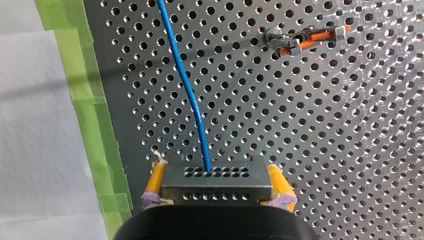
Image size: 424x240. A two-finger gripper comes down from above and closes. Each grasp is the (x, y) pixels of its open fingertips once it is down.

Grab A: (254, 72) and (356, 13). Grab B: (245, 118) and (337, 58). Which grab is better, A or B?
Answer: A

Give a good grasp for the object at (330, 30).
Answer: [[297, 16], [306, 63]]

